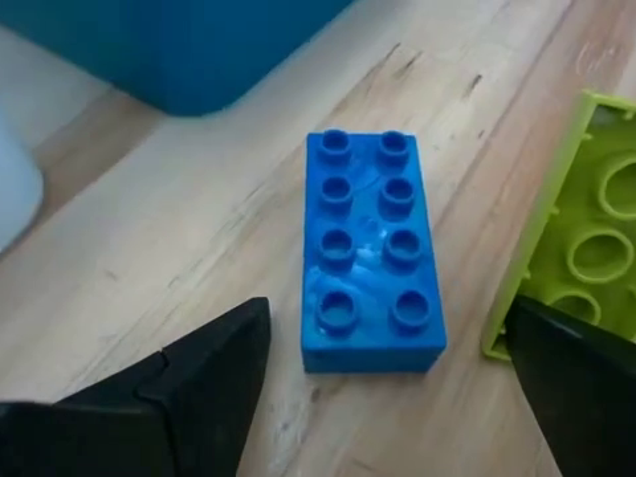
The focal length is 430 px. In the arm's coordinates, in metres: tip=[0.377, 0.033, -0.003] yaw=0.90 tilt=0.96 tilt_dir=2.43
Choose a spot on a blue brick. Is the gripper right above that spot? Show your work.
Blue brick: pixel (370, 245)
Going straight down, the gripper lands at: (394, 317)
Gap right in the image ≈ -0.008 m
Gap up in the image ≈ 0.012 m
Image right, in the arm's axes = (cos(yaw), sin(yaw)) = (cos(0.90), sin(0.90)) = (0.622, 0.783)
Image up, in the arm's axes = (-sin(yaw), cos(yaw)) = (-0.783, 0.622)
Move = gap right × image right + gap up × image up = -0.008 × (0.622, 0.783) + 0.012 × (-0.783, 0.622) = (-0.014, 0.001) m
Goal = tip + move = (0.377, 0.033) + (-0.014, 0.001) = (0.363, 0.034) m
Length of the move = √((-0.014)² + 0.001²) = 0.014 m
Lined up (within 0.02 m)? 0.014 < 0.02, so yes
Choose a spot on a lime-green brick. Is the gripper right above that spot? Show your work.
Lime-green brick: pixel (606, 211)
Going straight down, the gripper lands at: (394, 317)
Gap right in the image ≈ 0.041 m
Gap up in the image ≈ 0.010 m
Image right, in the arm's axes = (cos(yaw), sin(yaw)) = (cos(0.90), sin(0.90)) = (0.622, 0.783)
Image up, in the arm's axes = (-sin(yaw), cos(yaw)) = (-0.783, 0.622)
Move = gap right × image right + gap up × image up = 0.041 × (0.622, 0.783) + 0.010 × (-0.783, 0.622) = (0.018, 0.038) m
Goal = tip + move = (0.377, 0.033) + (0.018, 0.038) = (0.395, 0.071) m
Length of the move = √(0.018² + 0.038²) = 0.042 m
Lined up (within 0.02 m)? 0.042 ≥ 0.02, so no
